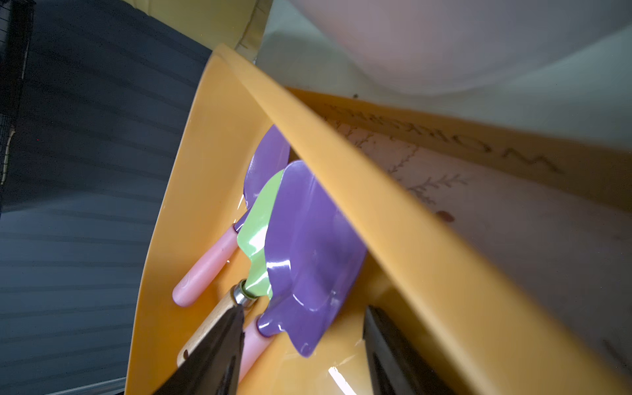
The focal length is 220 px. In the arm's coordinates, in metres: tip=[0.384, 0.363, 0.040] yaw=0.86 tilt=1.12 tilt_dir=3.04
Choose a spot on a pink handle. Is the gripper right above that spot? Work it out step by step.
Pink handle: at (192, 285)
Going straight down, the gripper lands at: (341, 316)
Offset right in the image ≈ -0.168 m
Offset up in the image ≈ 0.013 m
Image right, in the arm's axes = (cos(yaw), sin(yaw)) = (cos(0.86), sin(0.86)) = (0.652, 0.758)
Image up, in the arm's axes = (-sin(yaw), cos(yaw)) = (-0.758, 0.652)
Move = offset right × image right + offset up × image up = -0.168 × (0.652, 0.758) + 0.013 × (-0.758, 0.652) = (-0.119, -0.119) m
Goal = tip + move = (0.384, 0.363) + (-0.119, -0.119) = (0.265, 0.244) m
Distance to move = √((-0.119)² + (-0.119)²) = 0.168 m
Lined up (within 0.02 m)? 0.168 ≥ 0.02, so no
